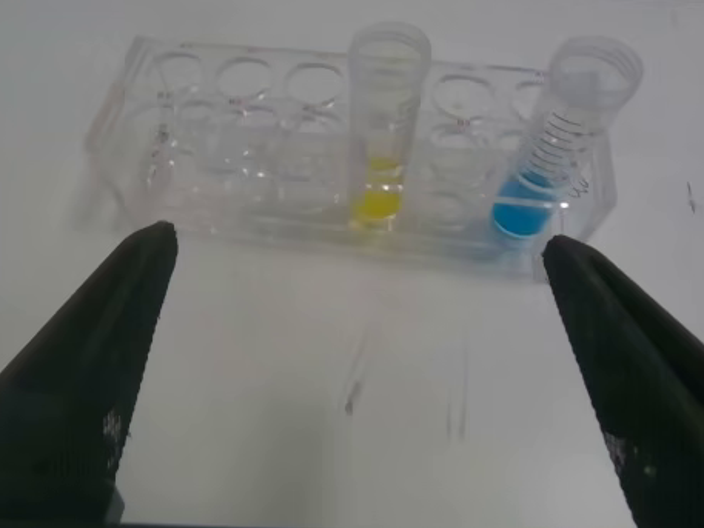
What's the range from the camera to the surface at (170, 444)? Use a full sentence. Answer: The distance from the camera to the surface at (170, 444) is 9.2 inches.
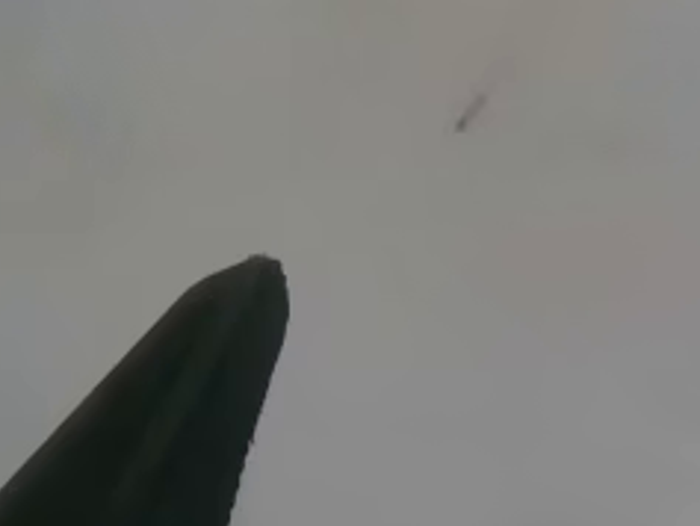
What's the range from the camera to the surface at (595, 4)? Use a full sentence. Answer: The distance from the camera to the surface at (595, 4) is 12.8 inches.
